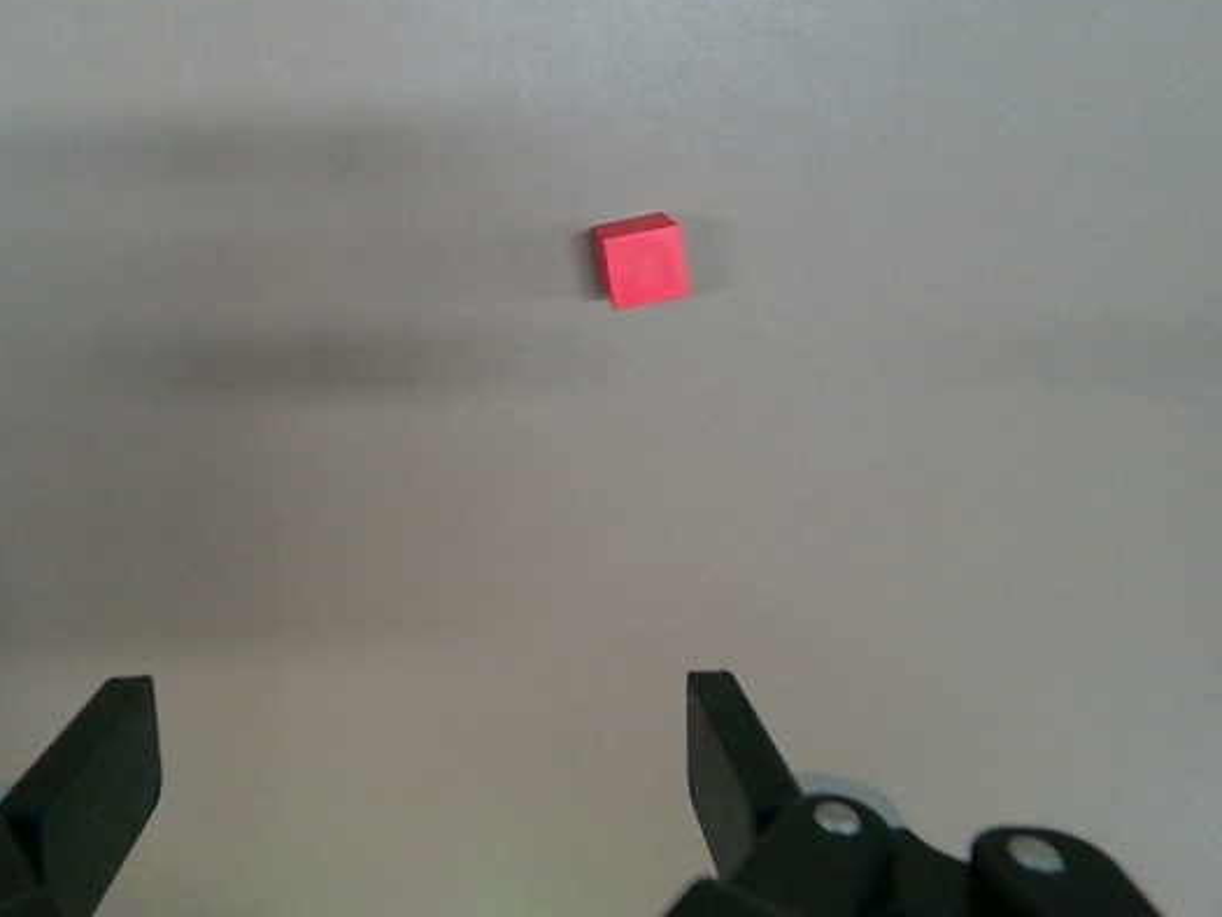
the red cube near (641, 252) width estimate = 1.5 inches.
distance from camera to the red cube near (641, 252) = 16.6 inches.
